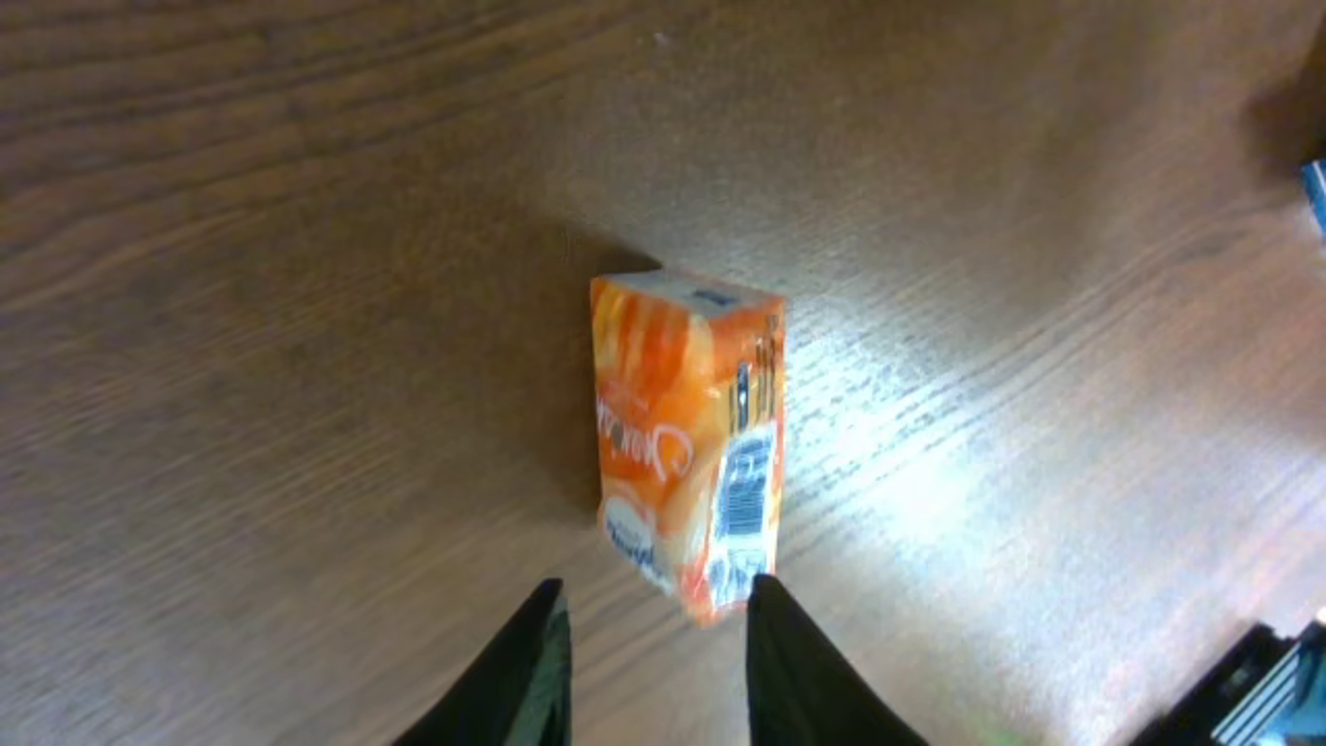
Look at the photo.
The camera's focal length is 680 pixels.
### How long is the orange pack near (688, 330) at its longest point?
About 7.7 cm.

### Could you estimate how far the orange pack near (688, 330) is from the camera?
About 13.6 cm.

